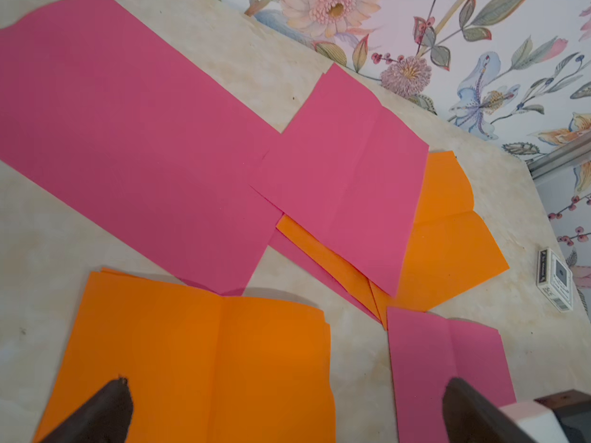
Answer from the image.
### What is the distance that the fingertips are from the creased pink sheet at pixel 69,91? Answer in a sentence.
I estimate 12.4 in.

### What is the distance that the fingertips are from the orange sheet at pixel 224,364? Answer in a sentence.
I estimate 6.8 in.

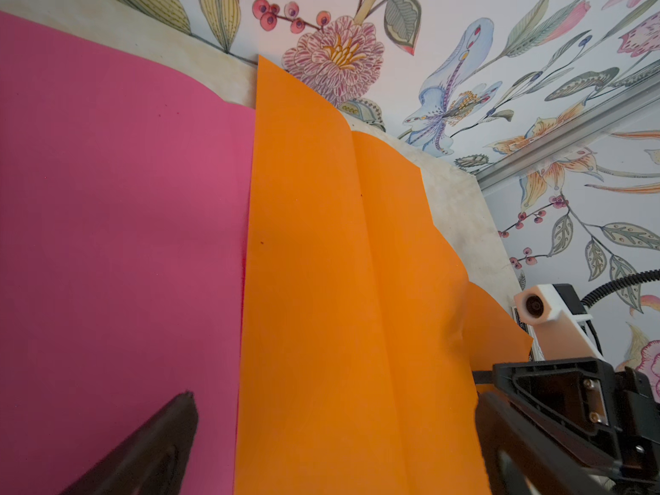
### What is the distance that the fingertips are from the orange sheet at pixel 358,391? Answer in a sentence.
I estimate 3.1 in.

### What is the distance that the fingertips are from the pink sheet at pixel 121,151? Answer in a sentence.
I estimate 5.3 in.

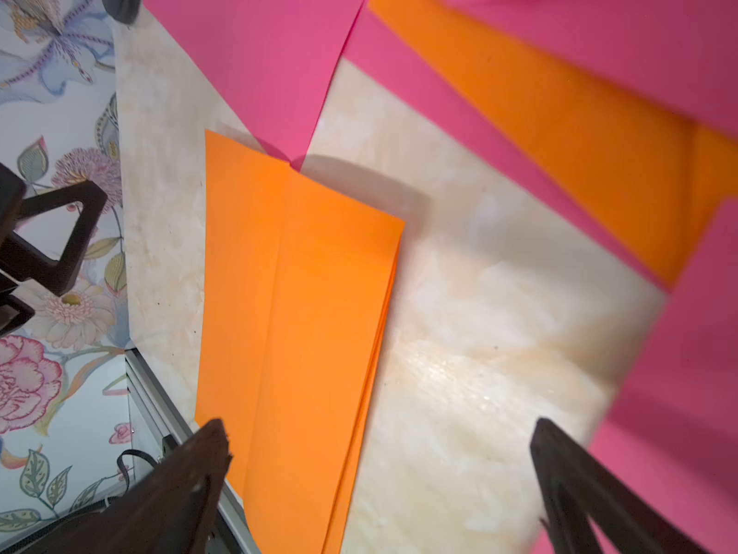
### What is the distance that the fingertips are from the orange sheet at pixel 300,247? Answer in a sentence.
I estimate 4.7 in.

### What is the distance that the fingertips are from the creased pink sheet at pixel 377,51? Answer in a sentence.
I estimate 6.2 in.

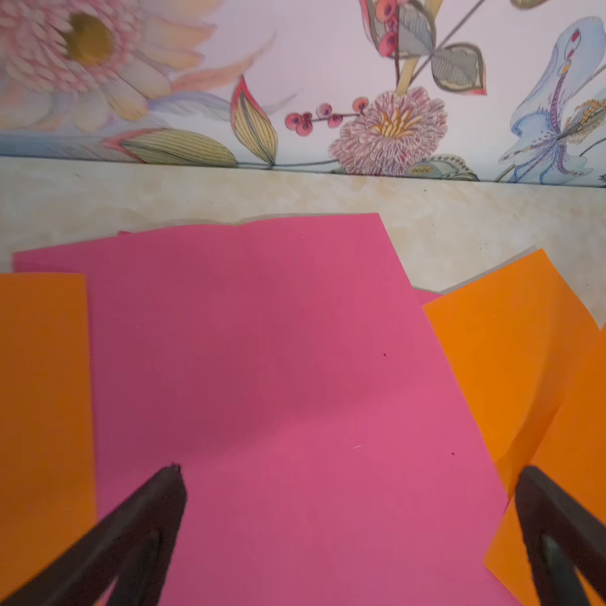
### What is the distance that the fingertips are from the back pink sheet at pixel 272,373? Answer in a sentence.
I estimate 3.6 in.

